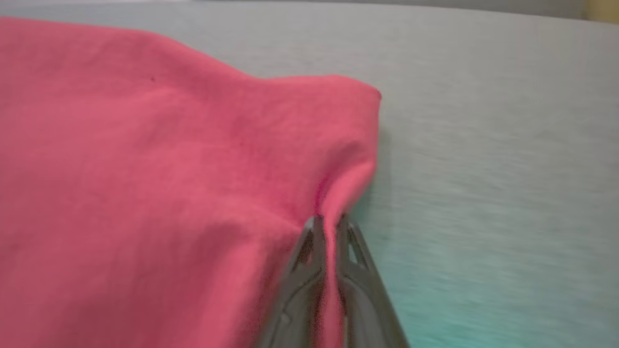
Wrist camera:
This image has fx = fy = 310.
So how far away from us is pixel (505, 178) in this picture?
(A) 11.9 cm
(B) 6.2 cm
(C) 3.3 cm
(A)
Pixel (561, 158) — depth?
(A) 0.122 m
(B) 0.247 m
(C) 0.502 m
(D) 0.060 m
(A)
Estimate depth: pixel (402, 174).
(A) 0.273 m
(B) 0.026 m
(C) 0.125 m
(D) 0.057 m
(C)
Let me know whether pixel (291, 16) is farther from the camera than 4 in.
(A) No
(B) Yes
(B)
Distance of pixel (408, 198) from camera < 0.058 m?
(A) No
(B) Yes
(A)
